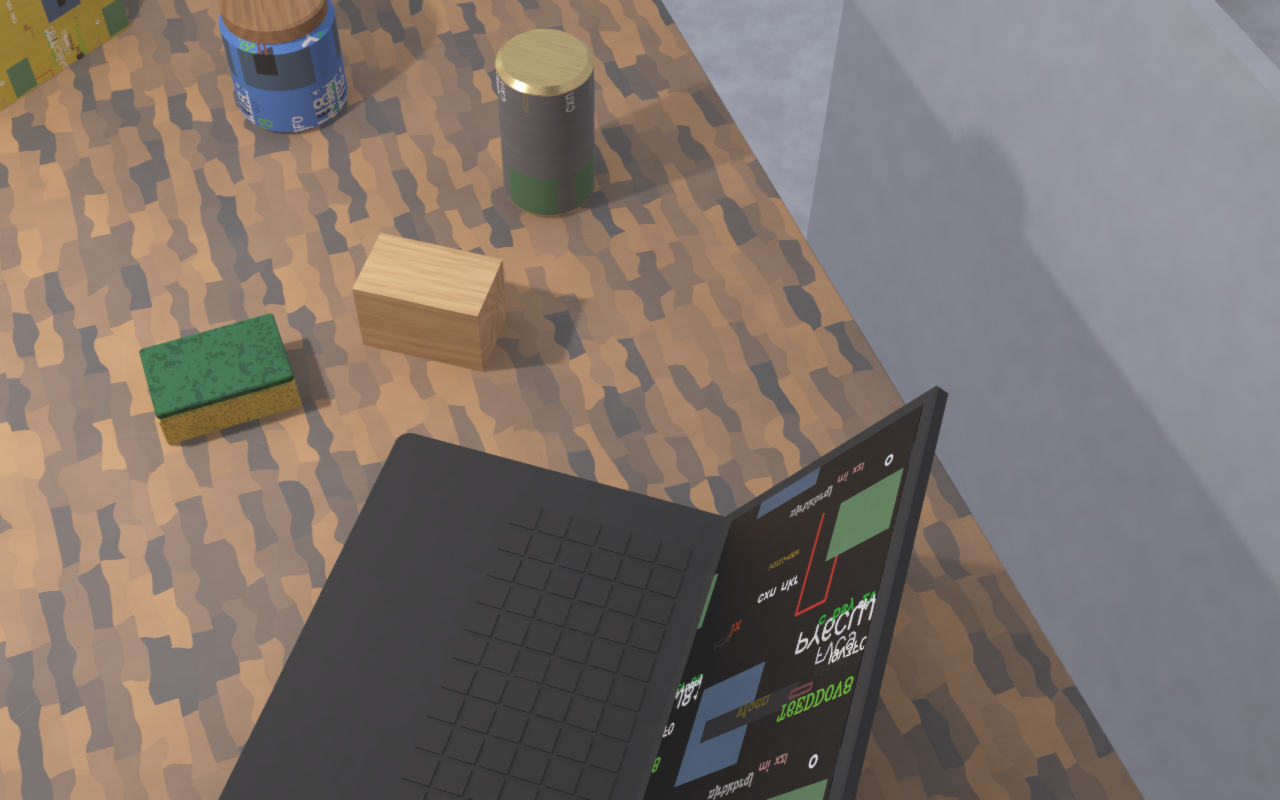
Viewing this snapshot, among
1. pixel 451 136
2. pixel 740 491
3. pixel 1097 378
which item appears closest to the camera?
pixel 740 491

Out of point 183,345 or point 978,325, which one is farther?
point 978,325

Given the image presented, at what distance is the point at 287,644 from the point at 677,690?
0.230 metres

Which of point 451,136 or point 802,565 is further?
point 451,136

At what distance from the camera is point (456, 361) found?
101.0 centimetres

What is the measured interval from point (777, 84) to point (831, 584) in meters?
1.674

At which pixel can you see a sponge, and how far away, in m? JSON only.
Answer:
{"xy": [219, 378], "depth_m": 0.962}

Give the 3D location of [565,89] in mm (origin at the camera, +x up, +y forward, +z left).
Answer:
(204, 1004, 49)

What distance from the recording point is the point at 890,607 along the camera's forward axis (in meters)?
0.704

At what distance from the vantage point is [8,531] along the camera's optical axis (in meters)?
0.931

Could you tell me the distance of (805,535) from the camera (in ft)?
2.686

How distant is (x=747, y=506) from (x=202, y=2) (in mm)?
652

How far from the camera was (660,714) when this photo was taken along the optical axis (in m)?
0.854

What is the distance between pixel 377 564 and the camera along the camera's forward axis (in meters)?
0.908

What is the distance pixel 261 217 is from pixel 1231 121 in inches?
27.31

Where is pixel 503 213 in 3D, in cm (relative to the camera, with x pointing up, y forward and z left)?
(13.4, 109.9, 9.8)

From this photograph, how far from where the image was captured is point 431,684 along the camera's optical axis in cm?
86.2

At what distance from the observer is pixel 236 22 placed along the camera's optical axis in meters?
1.068
